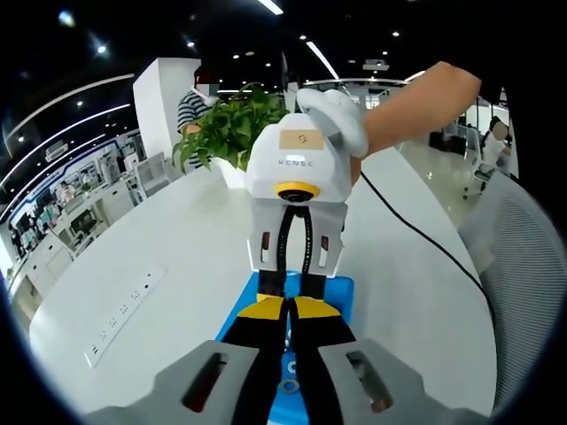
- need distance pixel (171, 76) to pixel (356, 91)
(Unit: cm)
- Around 512 cm
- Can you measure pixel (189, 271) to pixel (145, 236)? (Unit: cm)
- Around 28 cm
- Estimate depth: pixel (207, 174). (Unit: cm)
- Around 90 cm
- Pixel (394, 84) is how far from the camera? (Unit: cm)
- Around 409 cm
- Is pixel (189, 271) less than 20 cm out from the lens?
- No
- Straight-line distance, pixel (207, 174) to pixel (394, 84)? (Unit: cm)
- Around 625 cm
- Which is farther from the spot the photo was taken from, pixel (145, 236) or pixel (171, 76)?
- Pixel (171, 76)
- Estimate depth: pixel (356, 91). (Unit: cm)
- Around 467 cm
